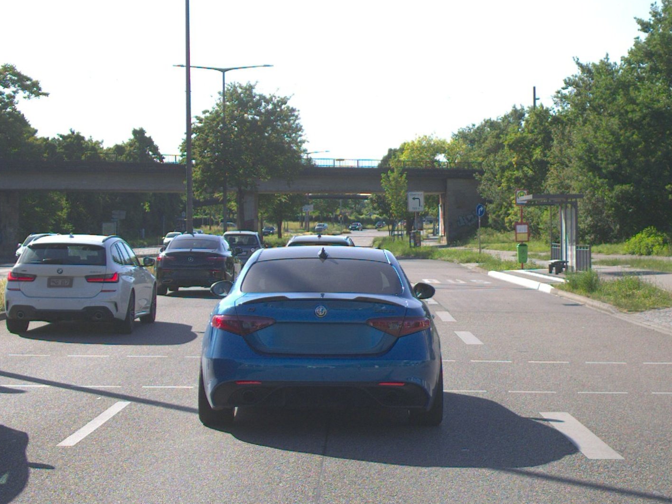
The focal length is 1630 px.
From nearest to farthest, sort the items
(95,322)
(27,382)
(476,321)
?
(27,382), (95,322), (476,321)

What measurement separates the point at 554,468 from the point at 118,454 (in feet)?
9.82

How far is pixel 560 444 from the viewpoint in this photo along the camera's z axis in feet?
39.2

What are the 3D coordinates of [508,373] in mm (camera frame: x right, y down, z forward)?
(1959, 1369, 18402)

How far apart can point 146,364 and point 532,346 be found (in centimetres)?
633

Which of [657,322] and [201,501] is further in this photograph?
[657,322]

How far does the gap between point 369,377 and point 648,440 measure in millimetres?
2382

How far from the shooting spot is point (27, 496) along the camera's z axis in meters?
9.54

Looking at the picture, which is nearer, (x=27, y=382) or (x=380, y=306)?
(x=380, y=306)

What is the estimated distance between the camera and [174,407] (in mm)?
14310

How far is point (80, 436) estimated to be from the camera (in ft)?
40.2

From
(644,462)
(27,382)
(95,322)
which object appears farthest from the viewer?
(95,322)

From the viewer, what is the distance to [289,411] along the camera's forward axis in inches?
451

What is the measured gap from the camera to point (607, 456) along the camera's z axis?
11354mm

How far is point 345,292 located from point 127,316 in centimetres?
1141

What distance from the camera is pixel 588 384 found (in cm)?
1706

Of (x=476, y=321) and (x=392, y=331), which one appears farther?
(x=476, y=321)

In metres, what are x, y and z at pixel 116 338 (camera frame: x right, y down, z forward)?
(-3.09, 1.21, 23.05)

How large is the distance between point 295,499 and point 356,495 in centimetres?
47

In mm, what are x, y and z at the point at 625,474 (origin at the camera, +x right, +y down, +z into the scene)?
(1871, 1433, 10488)

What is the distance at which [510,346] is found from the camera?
2280 centimetres

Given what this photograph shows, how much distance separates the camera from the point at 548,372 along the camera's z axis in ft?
60.8

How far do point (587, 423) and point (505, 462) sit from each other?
260 centimetres
